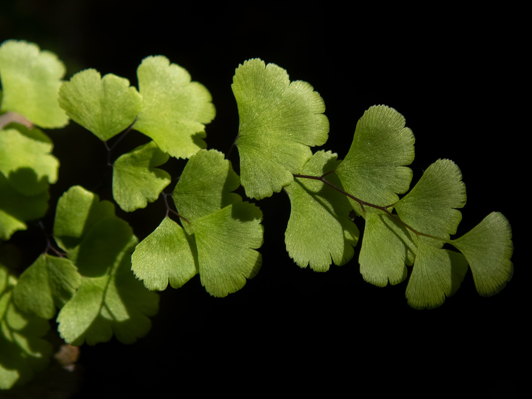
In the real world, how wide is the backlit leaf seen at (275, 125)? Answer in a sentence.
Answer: I'd estimate 1.1 cm.
